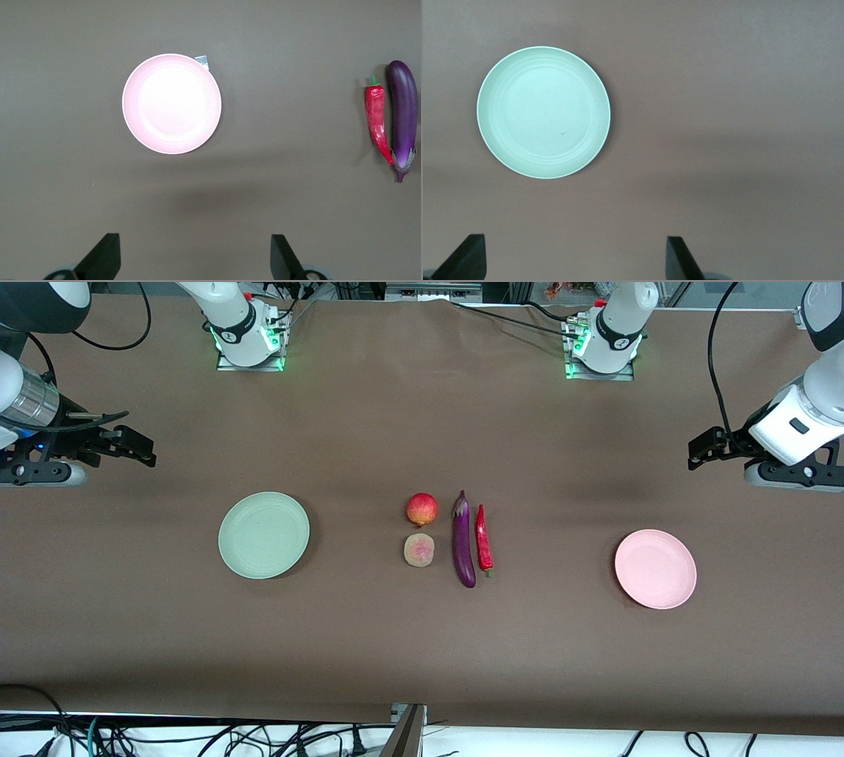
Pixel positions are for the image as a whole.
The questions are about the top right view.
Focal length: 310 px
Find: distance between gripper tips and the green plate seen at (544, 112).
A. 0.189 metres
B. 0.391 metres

B.

